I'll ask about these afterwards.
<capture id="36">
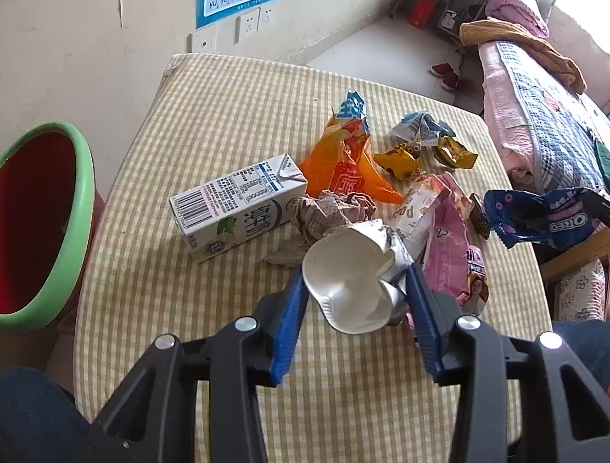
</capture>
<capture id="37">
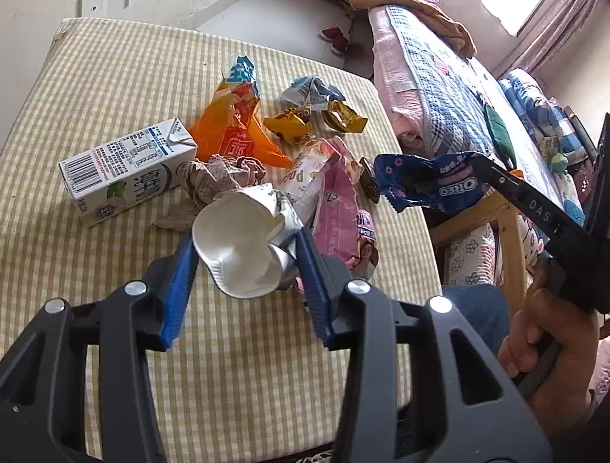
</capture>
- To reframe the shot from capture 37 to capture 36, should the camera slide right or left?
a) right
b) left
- b
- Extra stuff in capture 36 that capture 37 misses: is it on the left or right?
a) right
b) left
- b
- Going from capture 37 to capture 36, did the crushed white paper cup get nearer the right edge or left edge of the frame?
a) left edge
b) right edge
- b
